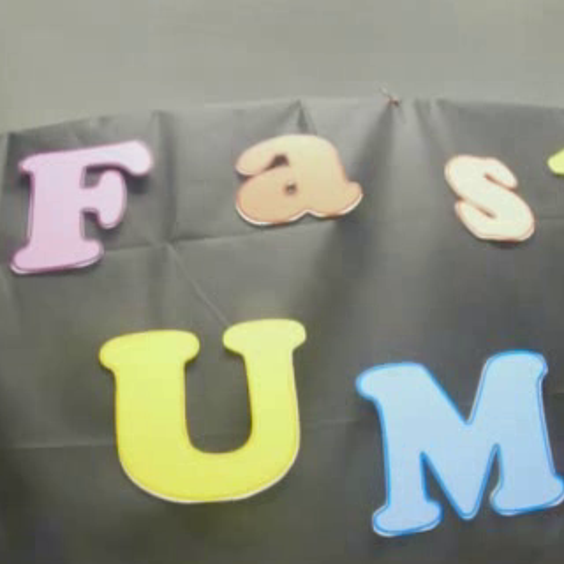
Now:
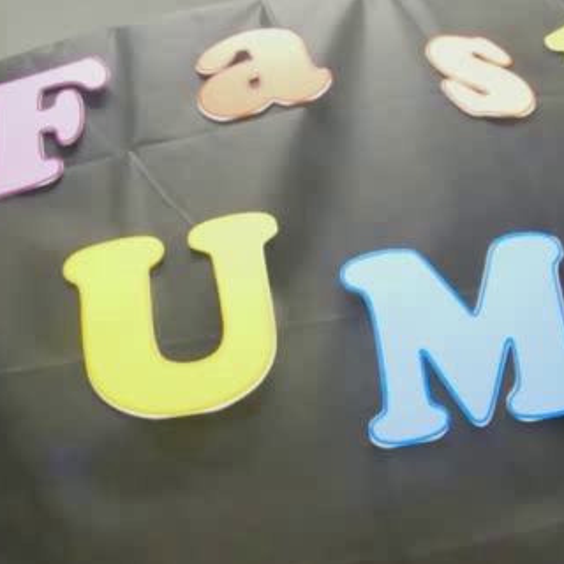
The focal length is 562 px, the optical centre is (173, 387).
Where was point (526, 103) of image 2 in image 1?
[526, 226]
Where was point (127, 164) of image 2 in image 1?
[165, 256]
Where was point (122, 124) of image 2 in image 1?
[162, 214]
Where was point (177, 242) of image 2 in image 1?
[211, 340]
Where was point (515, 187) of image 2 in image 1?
[510, 306]
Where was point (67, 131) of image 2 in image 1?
[109, 214]
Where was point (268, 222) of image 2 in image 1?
[298, 330]
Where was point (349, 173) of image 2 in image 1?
[370, 286]
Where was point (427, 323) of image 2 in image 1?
[428, 430]
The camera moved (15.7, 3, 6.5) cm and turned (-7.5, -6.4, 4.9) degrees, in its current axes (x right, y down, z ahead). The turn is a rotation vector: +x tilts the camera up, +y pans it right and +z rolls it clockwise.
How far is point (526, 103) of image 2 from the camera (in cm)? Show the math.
Match in image 1: (526, 226)
Lens distortion: too large to triangulate
Depth by eye: about 78.4 cm
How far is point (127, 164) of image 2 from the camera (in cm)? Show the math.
Match in image 1: (165, 256)
Lens distortion: too large to triangulate
Depth by eye: about 94.9 cm
